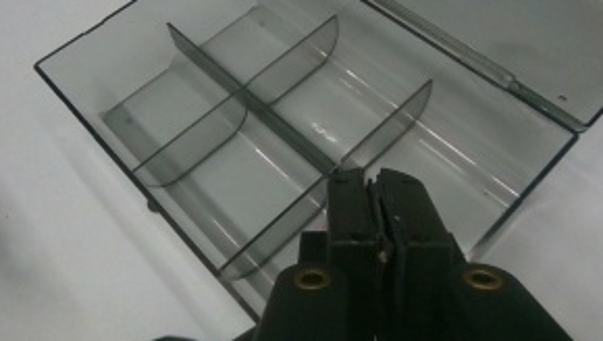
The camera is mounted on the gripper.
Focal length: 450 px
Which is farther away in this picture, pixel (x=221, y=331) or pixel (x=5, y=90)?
Pixel (x=5, y=90)
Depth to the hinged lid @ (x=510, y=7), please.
About 24.7 cm
